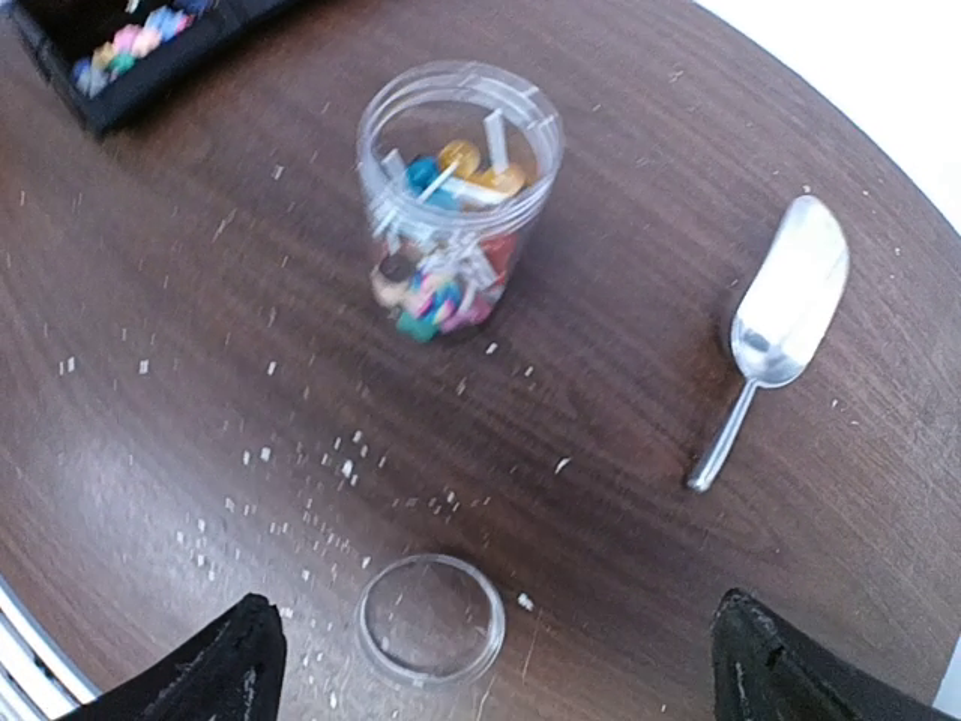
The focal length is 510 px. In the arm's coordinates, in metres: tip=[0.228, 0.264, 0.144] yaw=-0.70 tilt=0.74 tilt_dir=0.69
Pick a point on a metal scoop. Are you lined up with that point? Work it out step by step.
Metal scoop: at (786, 311)
Going straight down, the gripper lands at: (449, 568)
Gap right in the picture ~ 0.175 m
Gap up in the picture ~ 0.117 m
Picture right, in the arm's axes = (cos(yaw), sin(yaw)) = (cos(-0.70), sin(-0.70)) = (0.765, -0.644)
Picture up, in the arm's axes = (-sin(yaw), cos(yaw)) = (0.644, 0.765)
Move = gap right * picture right + gap up * picture up = 0.175 * (0.765, -0.644) + 0.117 * (0.644, 0.765) = (0.209, -0.023) m
Target = tip + move = (0.228, 0.264) + (0.209, -0.023) = (0.437, 0.241) m
Length of the move = sqrt(0.209**2 + (-0.023)**2) = 0.210 m
Lined up (within 0.02 m)? 0.210 >= 0.02, so no
